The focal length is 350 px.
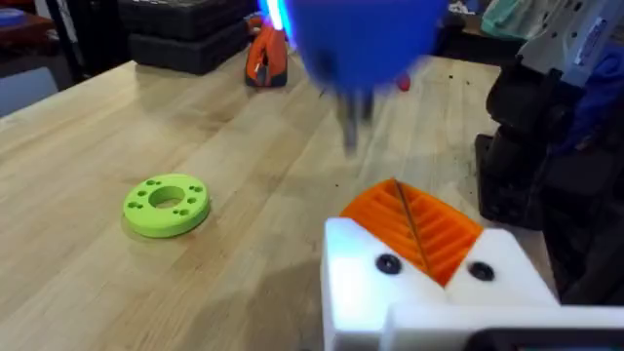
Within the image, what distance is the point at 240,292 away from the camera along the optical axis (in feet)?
1.06

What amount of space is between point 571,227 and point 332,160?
142.4 cm

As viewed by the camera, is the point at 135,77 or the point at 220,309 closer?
the point at 220,309

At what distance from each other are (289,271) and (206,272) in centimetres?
7.9

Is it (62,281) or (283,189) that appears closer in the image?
(62,281)

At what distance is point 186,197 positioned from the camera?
390mm

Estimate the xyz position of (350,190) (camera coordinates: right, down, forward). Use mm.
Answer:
(52, 15, 449)

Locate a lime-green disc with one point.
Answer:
[167, 204]

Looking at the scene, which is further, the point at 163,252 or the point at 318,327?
the point at 163,252

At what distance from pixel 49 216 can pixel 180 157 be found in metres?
0.16

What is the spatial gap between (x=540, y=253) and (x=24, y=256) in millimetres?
525

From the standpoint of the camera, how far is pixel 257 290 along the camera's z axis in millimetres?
326

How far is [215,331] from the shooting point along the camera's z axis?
29.2cm

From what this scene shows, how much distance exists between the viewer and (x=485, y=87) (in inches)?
29.51

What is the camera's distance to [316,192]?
0.44 metres

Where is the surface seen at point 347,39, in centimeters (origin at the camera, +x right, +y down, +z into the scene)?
(0.9, -3.2, 8.3)

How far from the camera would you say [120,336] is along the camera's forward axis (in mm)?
284

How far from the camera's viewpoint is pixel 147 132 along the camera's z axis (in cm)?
53.1
